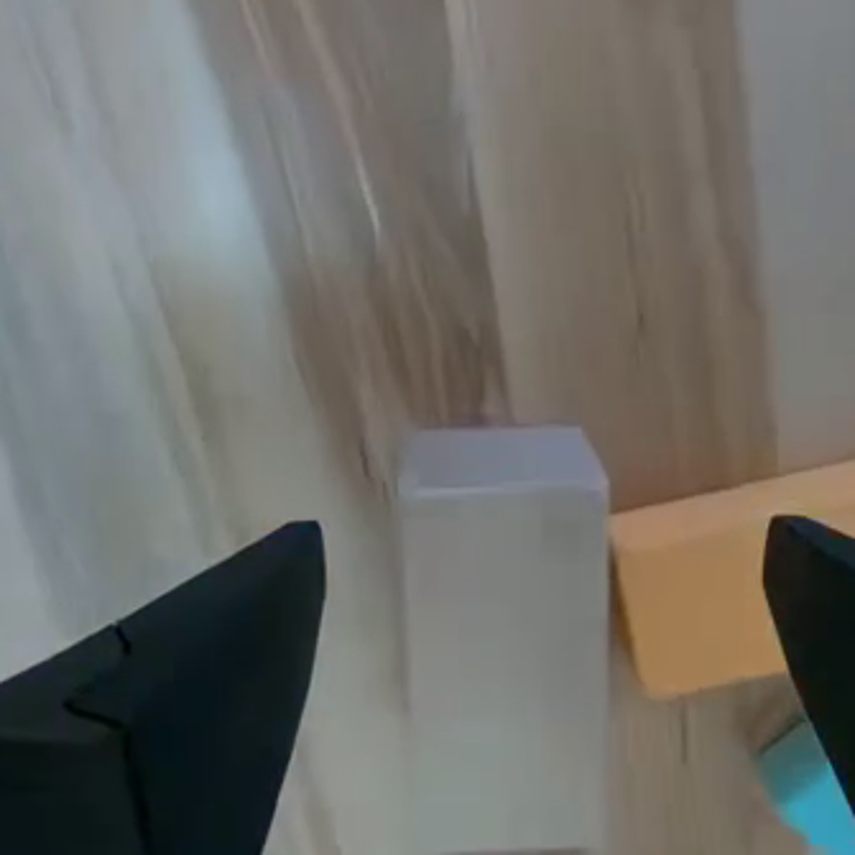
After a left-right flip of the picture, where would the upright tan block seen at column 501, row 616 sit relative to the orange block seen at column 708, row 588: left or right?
Right.
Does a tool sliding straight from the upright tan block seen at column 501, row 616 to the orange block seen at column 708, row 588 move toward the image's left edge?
No.
